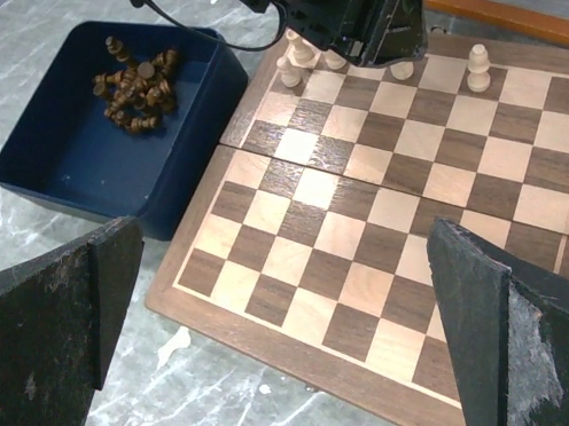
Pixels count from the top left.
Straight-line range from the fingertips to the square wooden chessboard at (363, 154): 239 mm.
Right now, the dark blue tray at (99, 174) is 387 mm from the gripper tips.
